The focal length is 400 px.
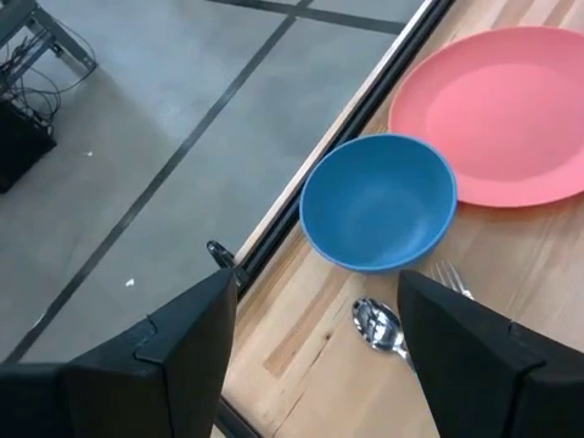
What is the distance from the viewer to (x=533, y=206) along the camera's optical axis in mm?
392

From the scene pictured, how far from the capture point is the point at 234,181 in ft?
5.615

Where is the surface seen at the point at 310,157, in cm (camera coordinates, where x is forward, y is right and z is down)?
(51.3, 2.4, -8.0)

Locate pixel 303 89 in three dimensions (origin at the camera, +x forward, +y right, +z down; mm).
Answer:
(1818, 52, -596)

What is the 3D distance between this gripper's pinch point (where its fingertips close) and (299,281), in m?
0.340

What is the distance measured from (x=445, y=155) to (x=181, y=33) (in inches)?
95.89

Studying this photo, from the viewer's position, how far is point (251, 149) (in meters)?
1.764

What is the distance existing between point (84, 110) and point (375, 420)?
266.1 centimetres

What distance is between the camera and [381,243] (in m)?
0.422

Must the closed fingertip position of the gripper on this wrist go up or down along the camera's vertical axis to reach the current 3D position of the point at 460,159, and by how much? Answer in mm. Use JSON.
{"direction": "up", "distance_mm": 86}

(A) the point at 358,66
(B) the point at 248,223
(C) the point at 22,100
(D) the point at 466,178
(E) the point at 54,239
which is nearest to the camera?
(D) the point at 466,178

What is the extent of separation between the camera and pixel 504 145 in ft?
1.420

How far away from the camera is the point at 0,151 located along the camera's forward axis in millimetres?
2236

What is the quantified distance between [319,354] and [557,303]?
22.3 centimetres

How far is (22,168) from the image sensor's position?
2350 millimetres

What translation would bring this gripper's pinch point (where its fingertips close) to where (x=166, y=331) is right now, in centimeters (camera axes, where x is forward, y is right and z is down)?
(-4.0, -3.1, 0.0)

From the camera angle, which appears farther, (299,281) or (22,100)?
(22,100)

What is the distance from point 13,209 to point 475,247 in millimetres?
2575

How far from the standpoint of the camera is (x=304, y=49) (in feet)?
6.375

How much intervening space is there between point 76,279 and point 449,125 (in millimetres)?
1819

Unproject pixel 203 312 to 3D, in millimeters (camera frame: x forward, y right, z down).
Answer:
(78, -18, 18)

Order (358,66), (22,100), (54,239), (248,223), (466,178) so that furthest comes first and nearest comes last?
(22,100) → (54,239) → (358,66) → (248,223) → (466,178)

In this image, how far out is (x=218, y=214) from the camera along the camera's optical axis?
1.660 meters

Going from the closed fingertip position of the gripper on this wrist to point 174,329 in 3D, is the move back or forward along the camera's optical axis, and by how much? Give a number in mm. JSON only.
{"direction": "back", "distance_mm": 39}

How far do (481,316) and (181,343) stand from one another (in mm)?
56

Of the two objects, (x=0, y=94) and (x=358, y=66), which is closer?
(x=358, y=66)

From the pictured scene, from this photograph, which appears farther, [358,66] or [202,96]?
[202,96]
